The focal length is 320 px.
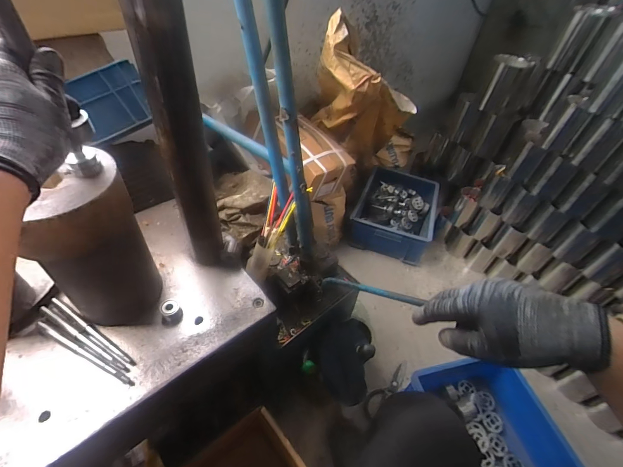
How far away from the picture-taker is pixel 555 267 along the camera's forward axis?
99.8cm

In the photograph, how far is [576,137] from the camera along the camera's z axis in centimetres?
76.2

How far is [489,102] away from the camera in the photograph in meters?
1.073

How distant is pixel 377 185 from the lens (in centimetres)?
129.2

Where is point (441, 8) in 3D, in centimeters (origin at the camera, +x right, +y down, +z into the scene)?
(57.5, -99.8, 141.1)

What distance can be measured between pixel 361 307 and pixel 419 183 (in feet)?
1.980

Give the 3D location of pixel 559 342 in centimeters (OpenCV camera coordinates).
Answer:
(22.1, 9.7, 28.3)

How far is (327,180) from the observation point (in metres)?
1.089

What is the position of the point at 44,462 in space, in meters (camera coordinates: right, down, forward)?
(-0.330, 0.283, 0.394)

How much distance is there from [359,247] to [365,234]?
63 millimetres

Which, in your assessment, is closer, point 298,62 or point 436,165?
point 298,62

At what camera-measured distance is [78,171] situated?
0.387m

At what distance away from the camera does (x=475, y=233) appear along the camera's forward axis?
117.6 cm

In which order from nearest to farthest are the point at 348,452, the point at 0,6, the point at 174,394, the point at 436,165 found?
the point at 0,6 → the point at 348,452 → the point at 174,394 → the point at 436,165

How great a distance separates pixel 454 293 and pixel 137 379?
0.454 metres

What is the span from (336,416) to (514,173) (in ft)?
2.870

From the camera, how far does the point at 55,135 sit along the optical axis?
0.945ft

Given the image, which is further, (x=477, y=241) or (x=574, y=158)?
(x=477, y=241)

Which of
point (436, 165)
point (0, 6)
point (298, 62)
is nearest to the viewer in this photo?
point (0, 6)

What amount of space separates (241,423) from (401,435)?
0.455 m

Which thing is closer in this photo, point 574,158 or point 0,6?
point 0,6

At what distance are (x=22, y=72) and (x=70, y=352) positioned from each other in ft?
1.290

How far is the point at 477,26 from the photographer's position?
60.93 inches
